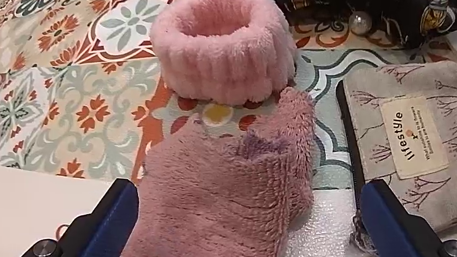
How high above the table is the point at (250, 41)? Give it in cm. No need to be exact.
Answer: 5 cm
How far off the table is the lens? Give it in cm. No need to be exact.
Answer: 15 cm
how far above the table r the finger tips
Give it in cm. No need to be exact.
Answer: 3 cm
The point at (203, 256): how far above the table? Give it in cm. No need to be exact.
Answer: 3 cm
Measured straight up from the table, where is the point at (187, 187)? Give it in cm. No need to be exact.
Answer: 4 cm
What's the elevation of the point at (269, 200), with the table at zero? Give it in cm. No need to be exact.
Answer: 4 cm
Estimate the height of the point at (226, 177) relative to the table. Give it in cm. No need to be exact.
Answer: 5 cm
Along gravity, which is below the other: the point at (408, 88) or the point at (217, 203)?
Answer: The point at (408, 88)
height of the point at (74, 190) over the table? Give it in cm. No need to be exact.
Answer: 0 cm
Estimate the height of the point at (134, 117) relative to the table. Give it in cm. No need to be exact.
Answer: 0 cm
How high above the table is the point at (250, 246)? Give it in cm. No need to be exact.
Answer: 3 cm
